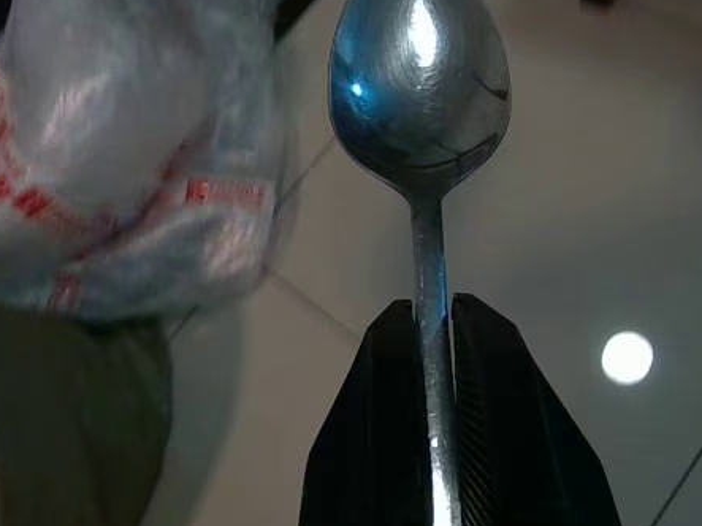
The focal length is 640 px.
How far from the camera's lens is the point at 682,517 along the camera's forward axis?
648 millimetres

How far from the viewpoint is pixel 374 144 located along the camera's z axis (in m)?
0.12

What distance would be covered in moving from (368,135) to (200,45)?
73.6 centimetres

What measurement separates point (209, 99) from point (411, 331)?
751mm

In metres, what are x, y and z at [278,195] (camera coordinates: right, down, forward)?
(-0.098, -0.091, 0.873)

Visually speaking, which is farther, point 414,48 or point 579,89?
point 579,89

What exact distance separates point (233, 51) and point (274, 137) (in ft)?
0.42

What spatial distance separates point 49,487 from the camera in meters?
0.58

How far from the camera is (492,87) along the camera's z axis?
12.1 cm

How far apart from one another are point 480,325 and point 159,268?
782 millimetres

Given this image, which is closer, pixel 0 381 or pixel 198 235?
pixel 0 381

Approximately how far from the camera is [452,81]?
0.12 m

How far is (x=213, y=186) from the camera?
830mm

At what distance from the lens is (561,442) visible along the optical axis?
7.5 cm

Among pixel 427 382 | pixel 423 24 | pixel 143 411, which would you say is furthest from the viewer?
pixel 143 411

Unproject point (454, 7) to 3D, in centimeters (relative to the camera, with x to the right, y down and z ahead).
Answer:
(1.9, -4.8, 11.8)

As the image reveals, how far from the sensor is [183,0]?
2.758ft

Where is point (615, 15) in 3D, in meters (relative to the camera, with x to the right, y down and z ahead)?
(0.351, -0.329, 0.842)

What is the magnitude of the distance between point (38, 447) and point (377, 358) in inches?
22.76

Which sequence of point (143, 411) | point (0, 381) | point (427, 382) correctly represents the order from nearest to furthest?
point (427, 382) → point (0, 381) → point (143, 411)

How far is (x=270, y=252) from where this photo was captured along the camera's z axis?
0.87 m

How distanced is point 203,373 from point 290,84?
429 millimetres

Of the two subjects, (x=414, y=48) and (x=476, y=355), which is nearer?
(x=476, y=355)
